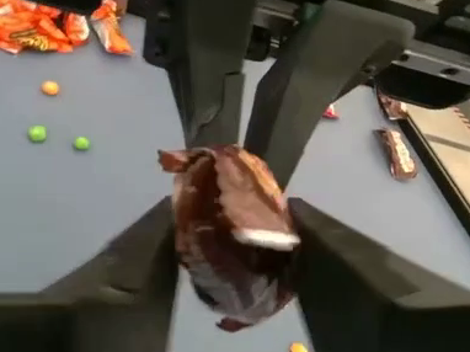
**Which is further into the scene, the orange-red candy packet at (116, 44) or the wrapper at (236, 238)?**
the orange-red candy packet

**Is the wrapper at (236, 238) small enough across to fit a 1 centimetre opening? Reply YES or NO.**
NO

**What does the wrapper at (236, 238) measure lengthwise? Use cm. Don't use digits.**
four centimetres

